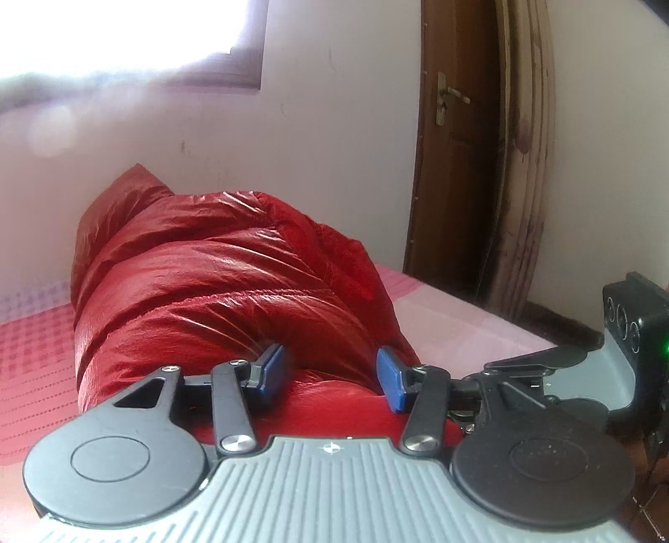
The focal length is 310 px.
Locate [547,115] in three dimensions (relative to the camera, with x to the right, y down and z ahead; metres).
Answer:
(1.122, -0.829, 1.149)

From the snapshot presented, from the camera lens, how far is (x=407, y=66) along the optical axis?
0.74m

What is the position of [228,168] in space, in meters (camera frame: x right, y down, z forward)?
(-0.185, -0.207, 0.549)

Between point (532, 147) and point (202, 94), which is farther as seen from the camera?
point (532, 147)

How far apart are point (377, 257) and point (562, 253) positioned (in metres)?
1.24

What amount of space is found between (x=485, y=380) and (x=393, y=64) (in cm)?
88.6

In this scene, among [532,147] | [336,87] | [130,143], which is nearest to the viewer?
[130,143]

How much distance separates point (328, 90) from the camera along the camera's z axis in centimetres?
61.9

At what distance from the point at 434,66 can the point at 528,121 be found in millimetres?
628

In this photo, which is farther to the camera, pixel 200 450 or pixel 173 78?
pixel 173 78

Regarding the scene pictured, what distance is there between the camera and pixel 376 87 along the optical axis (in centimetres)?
69.9

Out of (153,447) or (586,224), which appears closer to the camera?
(153,447)

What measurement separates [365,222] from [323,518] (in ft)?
2.66

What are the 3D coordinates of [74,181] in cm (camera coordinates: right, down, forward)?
(-41.4, -15.9, 37.6)

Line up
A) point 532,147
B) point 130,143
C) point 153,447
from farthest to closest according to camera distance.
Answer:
point 532,147, point 130,143, point 153,447

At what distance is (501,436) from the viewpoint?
2.24 inches

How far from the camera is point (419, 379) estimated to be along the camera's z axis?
0.10 meters

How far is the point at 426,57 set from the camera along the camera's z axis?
0.78m

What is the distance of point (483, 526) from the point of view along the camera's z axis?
0.04 meters

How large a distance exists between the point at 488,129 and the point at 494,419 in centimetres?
142.4

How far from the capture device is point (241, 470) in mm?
52

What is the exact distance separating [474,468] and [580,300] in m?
1.89

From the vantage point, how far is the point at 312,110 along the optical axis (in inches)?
24.19
